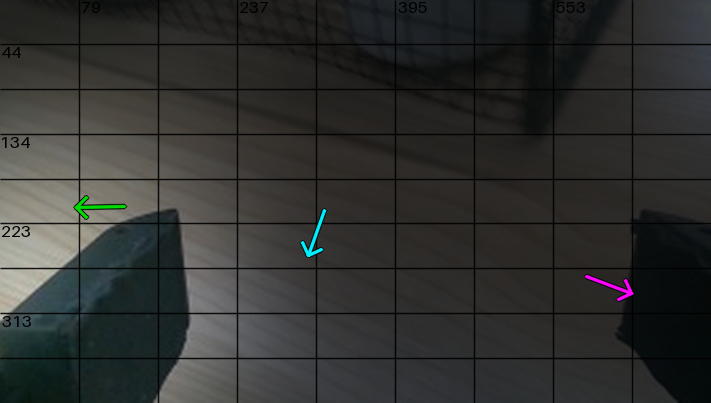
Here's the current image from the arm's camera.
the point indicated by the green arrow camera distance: 204 mm
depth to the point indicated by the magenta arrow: 94 mm
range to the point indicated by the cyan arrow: 172 mm
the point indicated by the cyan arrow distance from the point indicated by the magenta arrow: 100 mm
